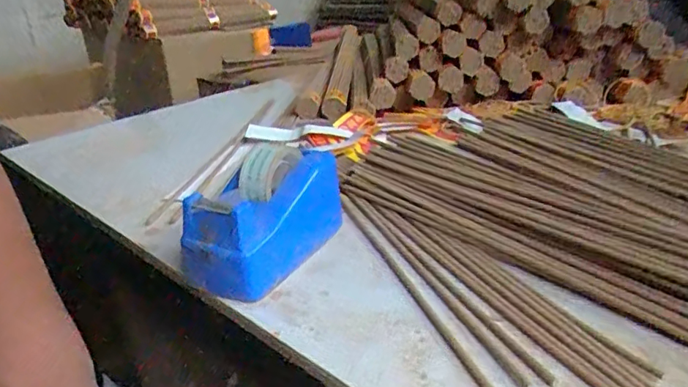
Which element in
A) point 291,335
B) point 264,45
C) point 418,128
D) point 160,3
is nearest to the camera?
point 291,335

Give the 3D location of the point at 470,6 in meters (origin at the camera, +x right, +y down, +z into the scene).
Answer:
(0.136, -0.201, 0.572)

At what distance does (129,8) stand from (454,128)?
0.97m

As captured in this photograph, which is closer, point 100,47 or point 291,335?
point 291,335

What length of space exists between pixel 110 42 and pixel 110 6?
0.08m

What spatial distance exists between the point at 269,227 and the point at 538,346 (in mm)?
143

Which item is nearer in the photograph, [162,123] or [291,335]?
[291,335]

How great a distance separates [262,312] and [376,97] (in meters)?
0.33

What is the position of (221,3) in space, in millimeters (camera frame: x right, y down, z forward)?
(-326, -505, 1414)

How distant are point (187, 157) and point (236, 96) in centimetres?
10.8

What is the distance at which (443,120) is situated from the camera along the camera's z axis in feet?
1.72

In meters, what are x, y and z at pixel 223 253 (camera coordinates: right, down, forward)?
(-0.062, 0.031, 0.276)

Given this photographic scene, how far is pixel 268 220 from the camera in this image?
0.29 metres

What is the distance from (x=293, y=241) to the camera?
0.30 meters

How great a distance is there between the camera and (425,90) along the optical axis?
53.9 cm

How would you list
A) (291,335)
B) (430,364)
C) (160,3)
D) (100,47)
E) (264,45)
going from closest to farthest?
(430,364), (291,335), (264,45), (100,47), (160,3)

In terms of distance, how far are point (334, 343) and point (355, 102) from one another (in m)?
0.35

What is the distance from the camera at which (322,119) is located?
54.6cm

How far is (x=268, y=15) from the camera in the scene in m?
1.33

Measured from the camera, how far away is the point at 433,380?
0.730 feet

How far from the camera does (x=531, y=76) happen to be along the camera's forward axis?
0.58 metres

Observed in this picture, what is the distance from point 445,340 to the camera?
244 mm

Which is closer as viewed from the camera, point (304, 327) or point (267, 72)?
point (304, 327)
